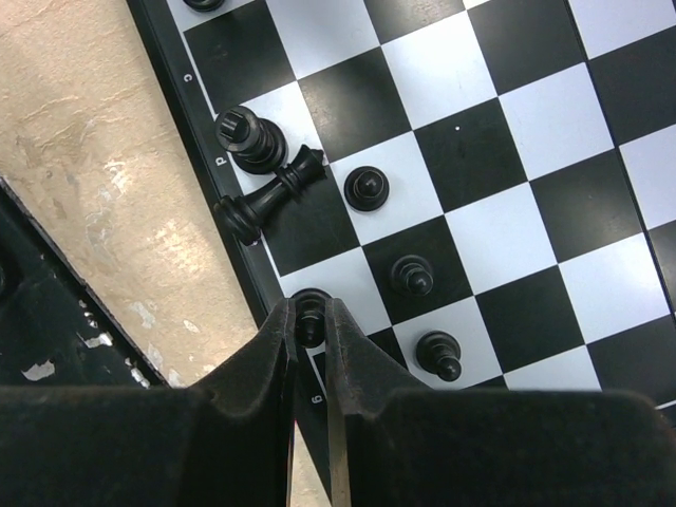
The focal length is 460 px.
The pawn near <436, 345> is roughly 0.015 metres across.
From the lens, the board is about 0.159 metres away.
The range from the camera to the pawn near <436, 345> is 0.161 metres.
